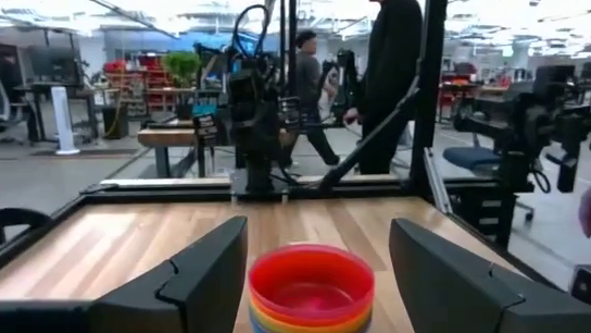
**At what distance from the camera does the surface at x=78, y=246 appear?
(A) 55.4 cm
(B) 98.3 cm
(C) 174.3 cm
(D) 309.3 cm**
(A)

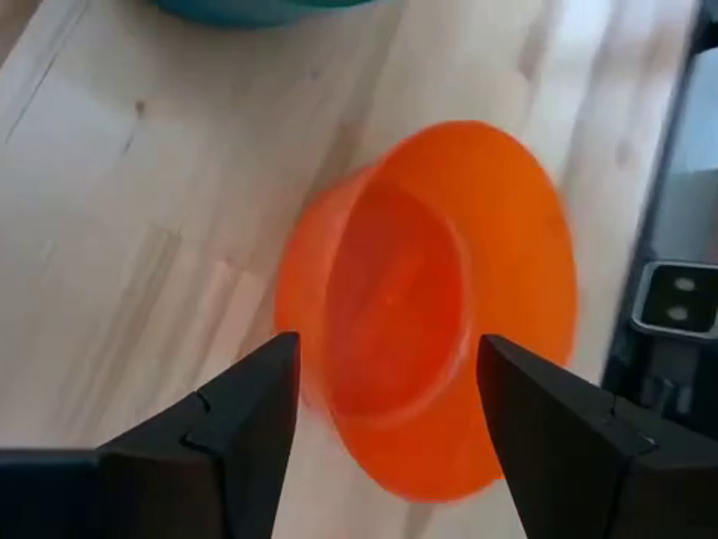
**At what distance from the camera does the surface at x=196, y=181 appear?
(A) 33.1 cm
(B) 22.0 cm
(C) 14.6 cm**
(C)

